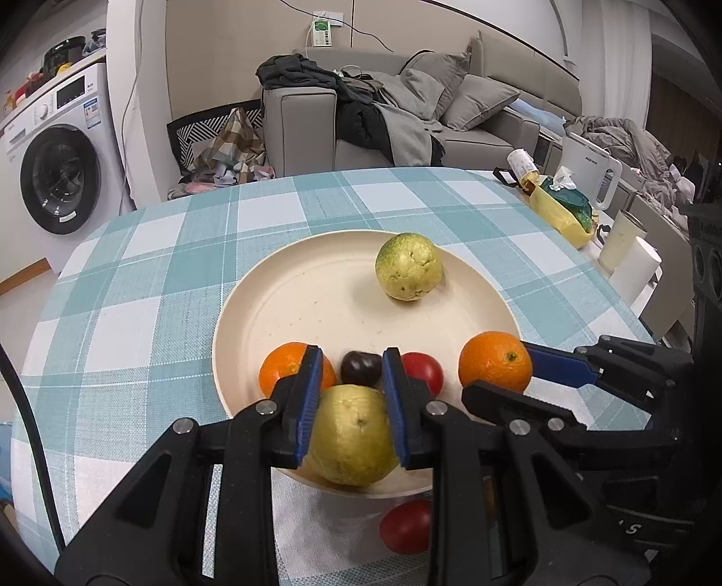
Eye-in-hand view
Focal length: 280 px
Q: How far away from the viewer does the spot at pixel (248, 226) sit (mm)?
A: 317 mm
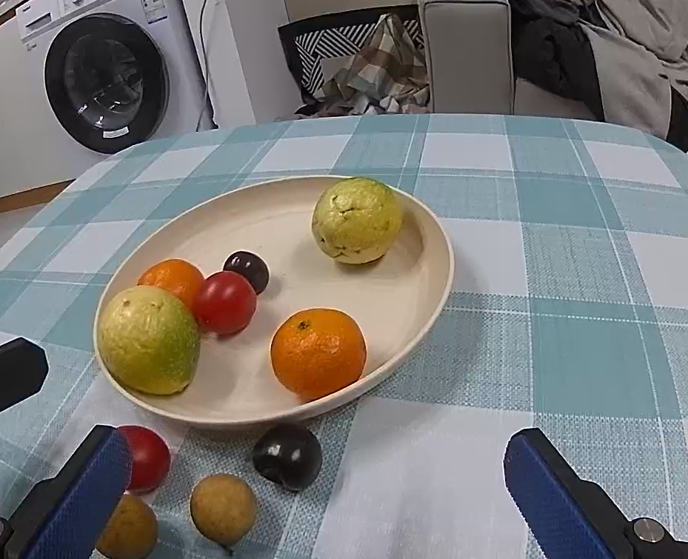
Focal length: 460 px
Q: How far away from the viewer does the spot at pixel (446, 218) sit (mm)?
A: 299 mm
